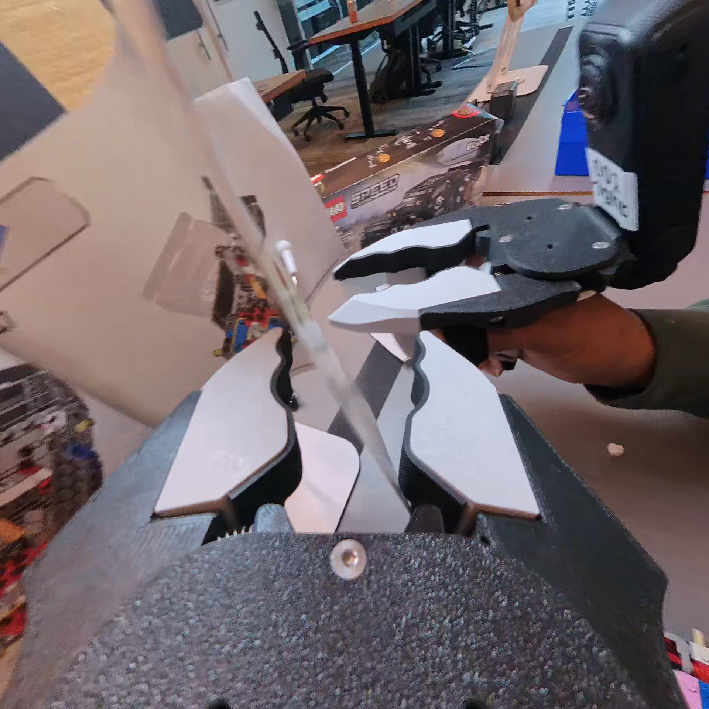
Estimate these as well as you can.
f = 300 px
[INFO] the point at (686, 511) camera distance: 220mm
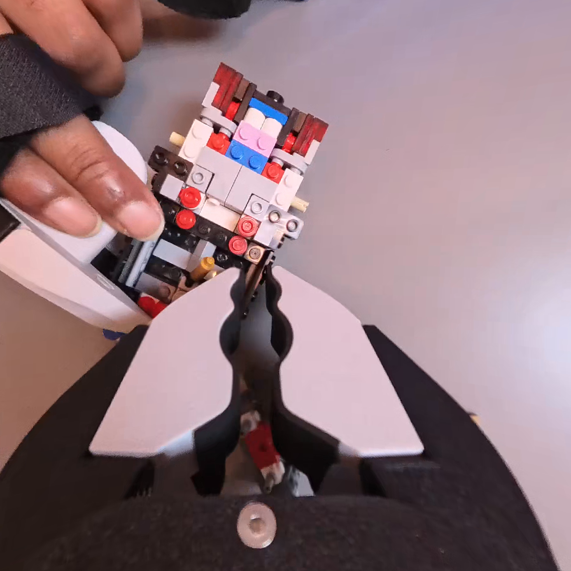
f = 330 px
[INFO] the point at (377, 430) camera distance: 68mm
